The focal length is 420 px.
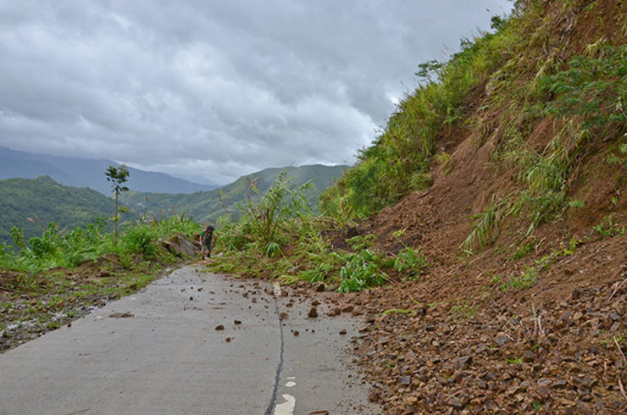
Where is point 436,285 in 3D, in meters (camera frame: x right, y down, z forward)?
(1.26, 0.80, 4.30)

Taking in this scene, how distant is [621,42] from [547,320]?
377 centimetres

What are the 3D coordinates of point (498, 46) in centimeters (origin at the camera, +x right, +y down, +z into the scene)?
(340, -297, 776)

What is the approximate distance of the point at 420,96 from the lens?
9.13m

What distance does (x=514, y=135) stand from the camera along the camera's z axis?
5.42 metres

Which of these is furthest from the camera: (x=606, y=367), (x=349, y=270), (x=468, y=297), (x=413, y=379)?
(x=349, y=270)

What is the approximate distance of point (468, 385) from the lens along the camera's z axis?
84.4 inches

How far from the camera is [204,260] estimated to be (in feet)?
32.5

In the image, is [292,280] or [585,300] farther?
[292,280]

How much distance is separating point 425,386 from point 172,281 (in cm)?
542

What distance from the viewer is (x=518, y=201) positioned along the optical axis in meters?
4.35

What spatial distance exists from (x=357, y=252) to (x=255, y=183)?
3368mm

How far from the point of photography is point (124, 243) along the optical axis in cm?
898

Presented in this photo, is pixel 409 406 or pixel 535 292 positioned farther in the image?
pixel 535 292

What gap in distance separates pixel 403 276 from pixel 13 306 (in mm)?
4289

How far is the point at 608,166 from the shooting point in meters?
3.66

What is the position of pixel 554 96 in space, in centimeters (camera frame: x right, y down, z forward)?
(309, -143, 542)

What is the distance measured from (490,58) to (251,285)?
20.1ft

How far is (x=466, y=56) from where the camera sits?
930cm

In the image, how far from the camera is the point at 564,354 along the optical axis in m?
2.08

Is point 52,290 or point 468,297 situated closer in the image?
point 468,297

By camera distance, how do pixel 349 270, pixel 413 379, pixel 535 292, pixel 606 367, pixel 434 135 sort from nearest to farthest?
pixel 606 367 < pixel 413 379 < pixel 535 292 < pixel 349 270 < pixel 434 135

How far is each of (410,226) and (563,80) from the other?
265 cm
